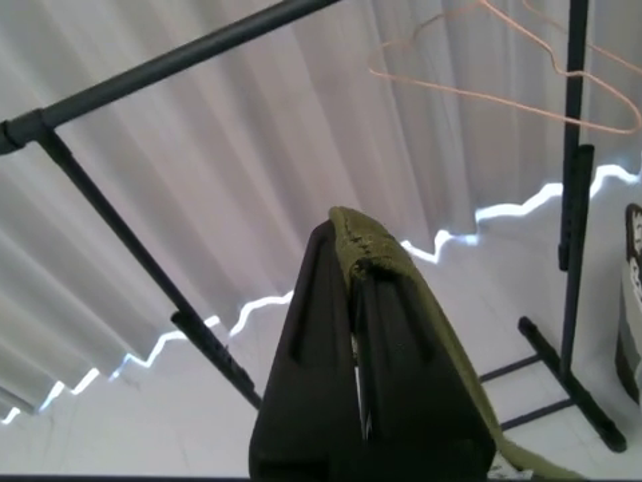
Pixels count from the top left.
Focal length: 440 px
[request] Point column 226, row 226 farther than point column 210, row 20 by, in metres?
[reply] Around 0.41 meters, I think.
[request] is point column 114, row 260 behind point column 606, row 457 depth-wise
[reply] Yes
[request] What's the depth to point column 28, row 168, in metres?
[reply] Point column 28, row 168 sits about 1.20 meters away.
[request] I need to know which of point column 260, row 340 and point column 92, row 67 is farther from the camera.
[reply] Point column 260, row 340 is further away.
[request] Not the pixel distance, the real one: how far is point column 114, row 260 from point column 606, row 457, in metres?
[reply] ~1.52 meters
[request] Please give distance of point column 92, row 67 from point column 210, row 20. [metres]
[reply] Estimated: 0.32 meters.
